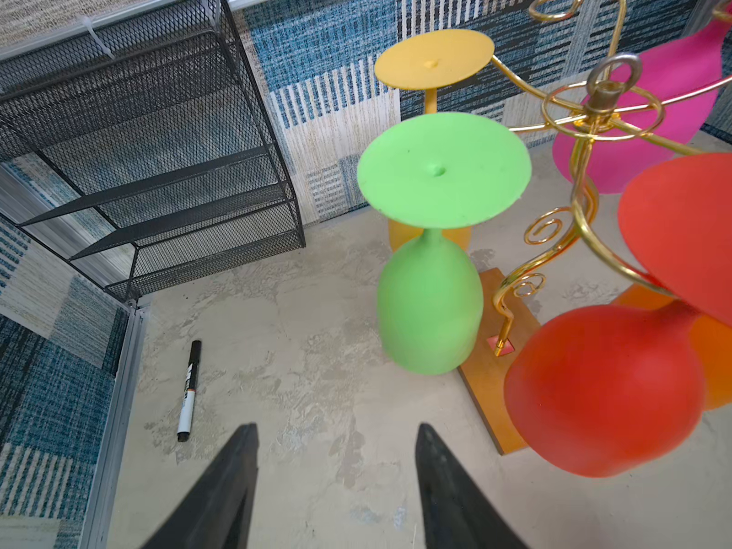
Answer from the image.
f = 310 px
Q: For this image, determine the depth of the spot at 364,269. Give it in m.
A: The camera is 0.556 m from the spot at 364,269.
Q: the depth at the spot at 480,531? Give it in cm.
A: Approximately 6.6 cm.
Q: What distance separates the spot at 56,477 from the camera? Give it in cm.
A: 39.6 cm or so.
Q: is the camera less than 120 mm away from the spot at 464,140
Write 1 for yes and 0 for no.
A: 0
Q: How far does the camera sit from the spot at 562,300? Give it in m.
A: Approximately 0.477 m.
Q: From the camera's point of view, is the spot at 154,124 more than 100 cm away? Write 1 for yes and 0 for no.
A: 0
